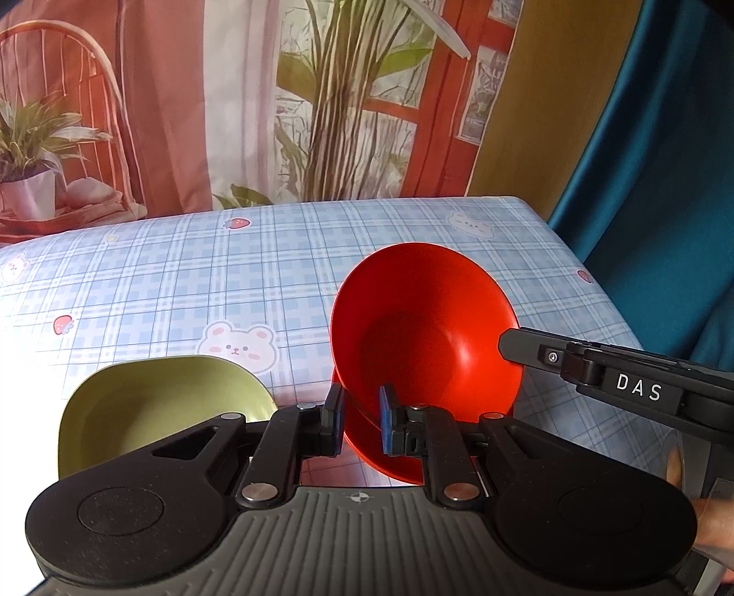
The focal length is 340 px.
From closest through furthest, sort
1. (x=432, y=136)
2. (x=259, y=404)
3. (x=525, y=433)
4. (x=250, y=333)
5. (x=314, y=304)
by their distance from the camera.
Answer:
(x=525, y=433) < (x=259, y=404) < (x=250, y=333) < (x=314, y=304) < (x=432, y=136)

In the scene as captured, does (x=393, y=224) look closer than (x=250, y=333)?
No

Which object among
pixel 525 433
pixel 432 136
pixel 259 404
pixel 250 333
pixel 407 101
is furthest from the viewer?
pixel 432 136

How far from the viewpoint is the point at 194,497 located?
0.176 ft

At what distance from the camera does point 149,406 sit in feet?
0.622

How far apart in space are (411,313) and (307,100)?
1.081 feet

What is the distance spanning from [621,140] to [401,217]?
45.4 cm

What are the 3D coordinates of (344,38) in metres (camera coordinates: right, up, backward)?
(-0.018, 0.321, -0.313)

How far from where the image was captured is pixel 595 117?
1.440 feet

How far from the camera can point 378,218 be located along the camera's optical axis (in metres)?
0.408

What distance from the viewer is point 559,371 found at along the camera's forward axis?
15.3cm

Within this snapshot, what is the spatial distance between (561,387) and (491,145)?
0.372m

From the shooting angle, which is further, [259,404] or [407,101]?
[407,101]

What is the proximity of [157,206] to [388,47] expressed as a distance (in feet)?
1.317

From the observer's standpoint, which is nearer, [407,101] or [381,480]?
[381,480]

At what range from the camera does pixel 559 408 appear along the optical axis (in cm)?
26.5

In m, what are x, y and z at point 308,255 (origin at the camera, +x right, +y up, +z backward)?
(-0.053, 0.055, -0.346)

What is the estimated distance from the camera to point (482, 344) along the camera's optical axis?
20.5cm

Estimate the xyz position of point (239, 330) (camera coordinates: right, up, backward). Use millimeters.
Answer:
(-101, -18, -275)

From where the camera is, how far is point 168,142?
0.375 meters

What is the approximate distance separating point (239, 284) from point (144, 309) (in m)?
0.096

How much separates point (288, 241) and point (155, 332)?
0.168 m

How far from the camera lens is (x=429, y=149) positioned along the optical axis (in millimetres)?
444
